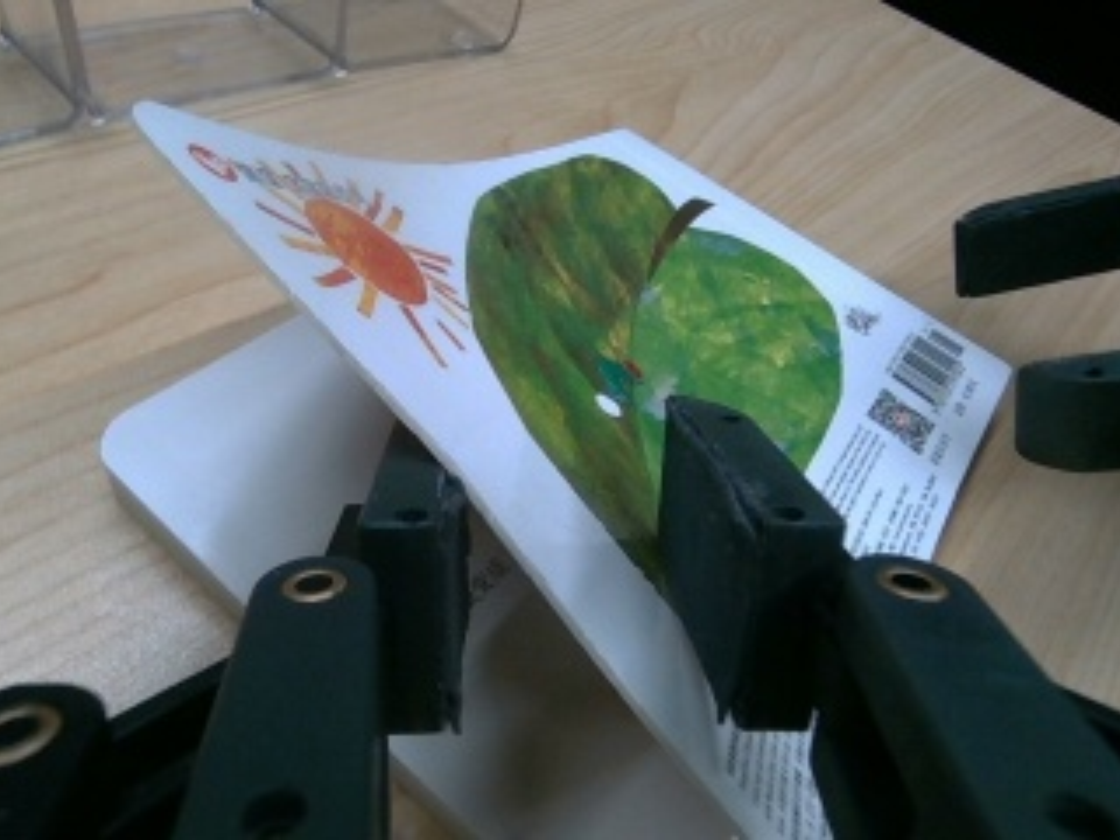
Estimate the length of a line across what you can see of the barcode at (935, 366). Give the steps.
Physical span: about 1.7 cm
Edge pixels: (903, 345), (956, 380)
Apparent span = sqrt((956 - 903)^2 + (380 - 345)^2) = 64 px
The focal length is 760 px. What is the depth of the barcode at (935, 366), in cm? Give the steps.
Distance from the camera = focal length * physical span / apparent span = 760 * 1.7 / 64 = 20.2 cm
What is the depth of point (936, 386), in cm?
19.3
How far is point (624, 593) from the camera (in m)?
0.096
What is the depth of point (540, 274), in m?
0.162
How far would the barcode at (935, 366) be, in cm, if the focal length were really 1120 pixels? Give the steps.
Distance from the camera = focal length * physical span / apparent span = 1120 * 1.7 / 64 = 29.8 cm
